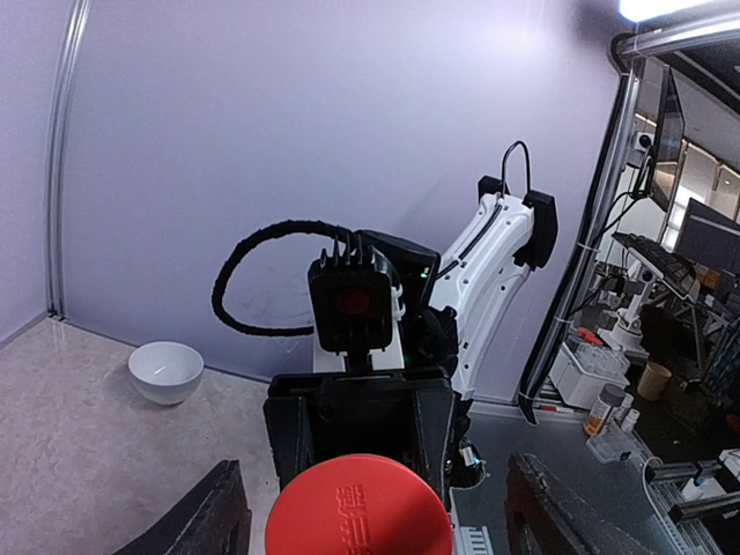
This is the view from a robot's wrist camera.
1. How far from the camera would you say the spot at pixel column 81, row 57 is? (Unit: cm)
Approx. 56 cm.
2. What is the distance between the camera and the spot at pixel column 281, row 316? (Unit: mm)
Approx. 736 mm.
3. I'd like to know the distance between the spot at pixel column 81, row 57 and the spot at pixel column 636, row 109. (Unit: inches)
Approx. 41 in.
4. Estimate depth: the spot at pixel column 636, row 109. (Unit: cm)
Approx. 58 cm.
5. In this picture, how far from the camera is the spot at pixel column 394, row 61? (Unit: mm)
Approx. 588 mm.
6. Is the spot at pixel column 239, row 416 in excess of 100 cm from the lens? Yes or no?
No.
